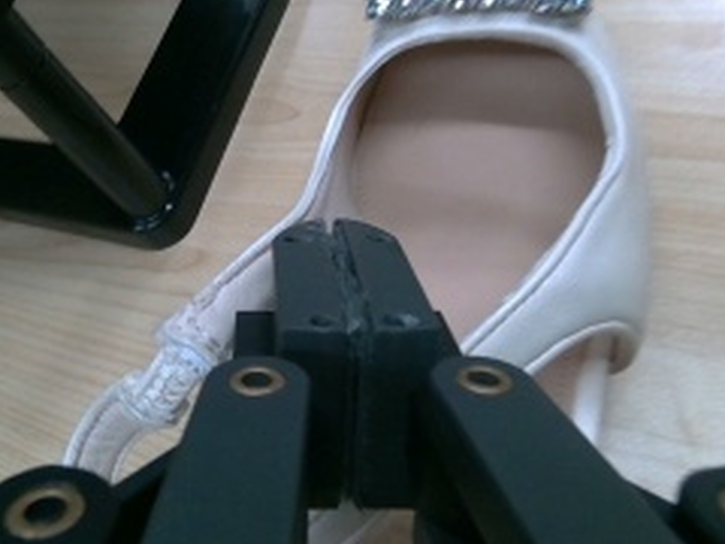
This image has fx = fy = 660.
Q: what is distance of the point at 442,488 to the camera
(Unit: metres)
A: It's about 0.075 metres away.
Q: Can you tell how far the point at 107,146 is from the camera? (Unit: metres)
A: I'd estimate 0.173 metres.
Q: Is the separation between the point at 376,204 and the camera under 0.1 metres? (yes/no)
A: no
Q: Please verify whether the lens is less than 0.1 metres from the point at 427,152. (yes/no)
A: no
